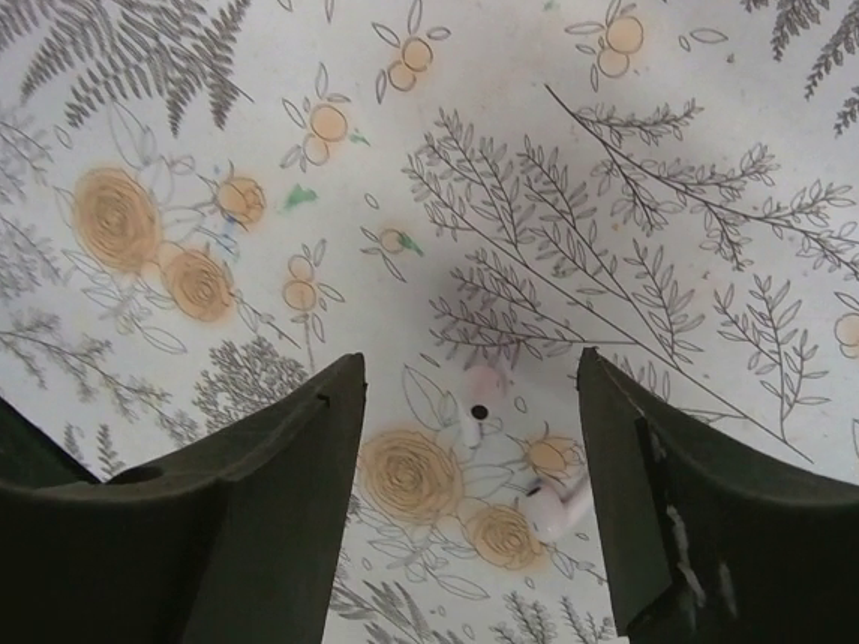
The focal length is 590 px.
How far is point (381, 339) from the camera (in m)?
0.205
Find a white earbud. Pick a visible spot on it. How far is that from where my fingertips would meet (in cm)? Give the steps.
Where the fingertips would meet: pixel (471, 367), depth: about 14.9 cm
White earbud: pixel (552, 515), depth: about 19.3 cm
Ahead = object depth - fingertip depth = 19.3 - 14.9 = 4.4 cm
Right of the fingertips: about 2.6 cm
Down from the fingertips: about 5.5 cm
Straight-line distance = sqrt(ahead^2 + right^2 + down^2) = sqrt(4.4^2 + 2.6^2 + 5.5^2) = 7.5 cm
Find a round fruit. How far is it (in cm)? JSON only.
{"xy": [624, 33], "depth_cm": 16.2}
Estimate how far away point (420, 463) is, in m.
0.215
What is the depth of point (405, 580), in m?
0.230
